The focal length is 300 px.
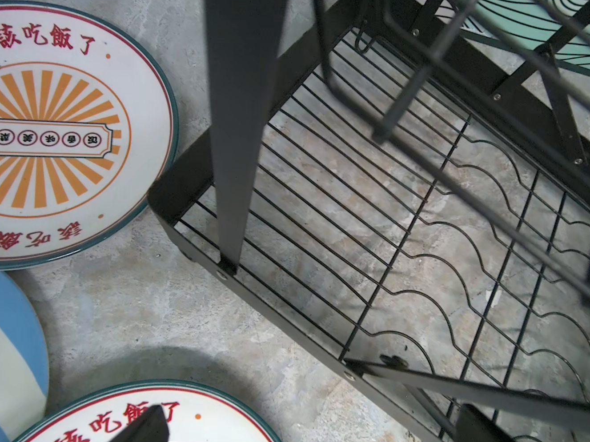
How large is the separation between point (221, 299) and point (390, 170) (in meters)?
0.189

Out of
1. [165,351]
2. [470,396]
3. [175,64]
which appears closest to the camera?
[470,396]

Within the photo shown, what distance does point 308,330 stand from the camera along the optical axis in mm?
231

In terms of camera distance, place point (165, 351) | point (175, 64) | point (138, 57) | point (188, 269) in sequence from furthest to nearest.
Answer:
point (175, 64)
point (138, 57)
point (188, 269)
point (165, 351)

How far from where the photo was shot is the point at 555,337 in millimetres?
260

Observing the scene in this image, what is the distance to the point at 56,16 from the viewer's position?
0.262 meters

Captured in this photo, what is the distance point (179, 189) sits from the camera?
0.201 m

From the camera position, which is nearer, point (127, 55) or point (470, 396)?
point (470, 396)

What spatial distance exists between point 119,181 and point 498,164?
1.189 feet

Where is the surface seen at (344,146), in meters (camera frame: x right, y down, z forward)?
(0.048, -0.065, 0.288)

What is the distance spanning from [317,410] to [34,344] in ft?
0.628

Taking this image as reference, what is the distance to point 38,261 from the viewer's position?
0.648ft

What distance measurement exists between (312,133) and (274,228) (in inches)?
3.77

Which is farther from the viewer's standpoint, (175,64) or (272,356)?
(175,64)

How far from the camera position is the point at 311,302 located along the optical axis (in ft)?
0.780

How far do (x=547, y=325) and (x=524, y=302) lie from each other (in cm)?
2.9

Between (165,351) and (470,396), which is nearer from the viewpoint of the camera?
(470,396)

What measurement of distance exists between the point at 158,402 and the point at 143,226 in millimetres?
119

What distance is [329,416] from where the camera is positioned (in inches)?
8.41

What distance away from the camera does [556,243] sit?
0.296 m

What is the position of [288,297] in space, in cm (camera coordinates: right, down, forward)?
(-0.5, 5.8, 23.7)

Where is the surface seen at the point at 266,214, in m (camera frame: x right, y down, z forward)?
(-0.023, -0.004, 0.255)

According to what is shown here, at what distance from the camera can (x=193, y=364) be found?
0.212 meters
